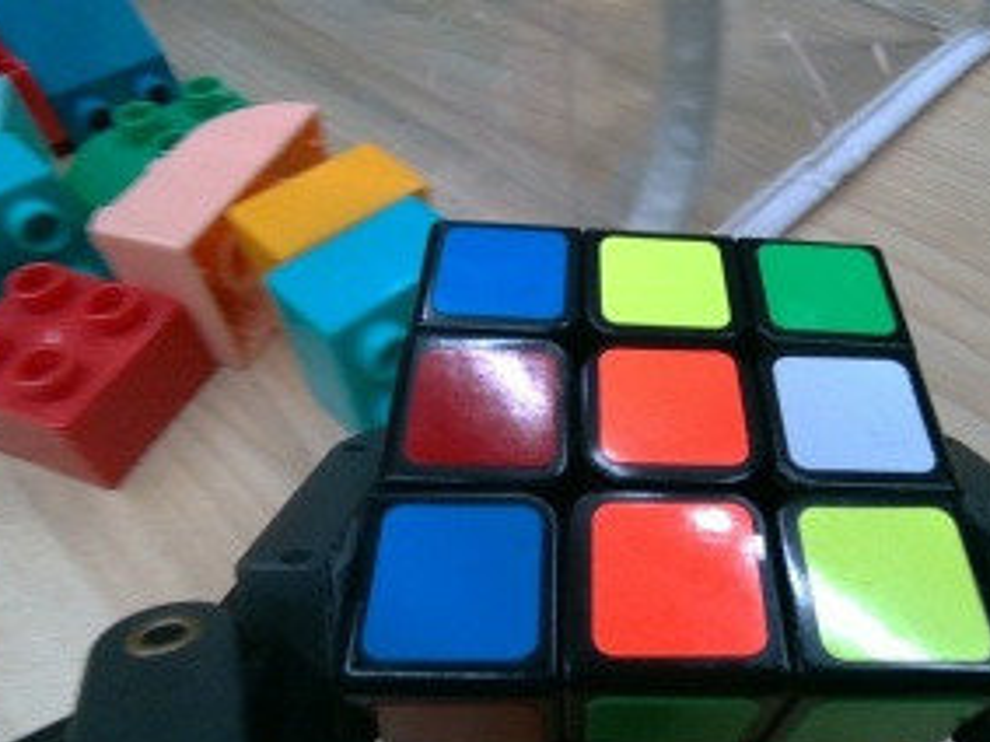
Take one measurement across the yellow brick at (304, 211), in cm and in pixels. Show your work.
True size: about 3.3 cm
Opposite edges: (242, 241), (404, 165)
Size in the image = sqrt((404 - 242)^2 + (241 - 165)^2) = 179 px
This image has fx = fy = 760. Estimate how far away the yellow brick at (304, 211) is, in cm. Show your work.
Distance = focal length * true size / size in the image = 760 * 3.3 / 179 = 14.0 cm
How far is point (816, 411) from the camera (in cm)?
7.6
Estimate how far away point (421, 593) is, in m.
0.063
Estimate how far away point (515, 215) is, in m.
0.186
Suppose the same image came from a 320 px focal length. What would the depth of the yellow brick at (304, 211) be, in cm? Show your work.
Distance = focal length * true size / size in the image = 320 * 3.3 / 179 = 5.9 cm
